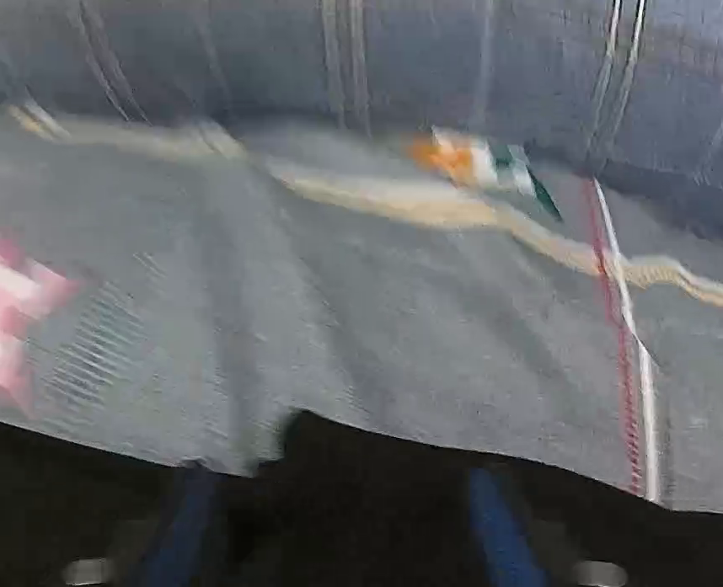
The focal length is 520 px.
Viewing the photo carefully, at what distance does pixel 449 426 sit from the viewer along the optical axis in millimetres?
170

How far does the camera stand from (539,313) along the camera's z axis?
0.20 meters

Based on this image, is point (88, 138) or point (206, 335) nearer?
point (206, 335)

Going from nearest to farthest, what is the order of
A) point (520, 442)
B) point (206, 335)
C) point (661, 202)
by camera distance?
point (520, 442)
point (206, 335)
point (661, 202)

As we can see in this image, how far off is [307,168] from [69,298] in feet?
0.41

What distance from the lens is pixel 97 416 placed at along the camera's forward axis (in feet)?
0.54

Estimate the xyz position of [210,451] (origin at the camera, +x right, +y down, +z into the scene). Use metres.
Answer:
(-0.050, 0.052, 0.161)

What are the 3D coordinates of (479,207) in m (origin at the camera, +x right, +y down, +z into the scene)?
(0.053, -0.039, 0.230)

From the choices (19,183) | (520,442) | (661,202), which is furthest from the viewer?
(661,202)

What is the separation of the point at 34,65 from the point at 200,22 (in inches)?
4.84

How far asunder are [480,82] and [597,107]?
6.8cm

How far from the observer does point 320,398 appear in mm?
174

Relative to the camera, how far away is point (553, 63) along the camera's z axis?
248mm

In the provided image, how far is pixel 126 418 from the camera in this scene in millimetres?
165

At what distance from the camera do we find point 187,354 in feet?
0.60

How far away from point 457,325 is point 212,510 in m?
0.12

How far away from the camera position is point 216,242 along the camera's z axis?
0.702 ft

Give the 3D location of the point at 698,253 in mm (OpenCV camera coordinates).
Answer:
(182, -25, 237)

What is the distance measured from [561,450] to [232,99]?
25.2 cm

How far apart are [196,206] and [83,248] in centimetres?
5.6

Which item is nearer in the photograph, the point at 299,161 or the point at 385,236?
the point at 385,236

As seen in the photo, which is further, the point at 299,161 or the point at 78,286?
the point at 299,161

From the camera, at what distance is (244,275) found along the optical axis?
0.20 meters
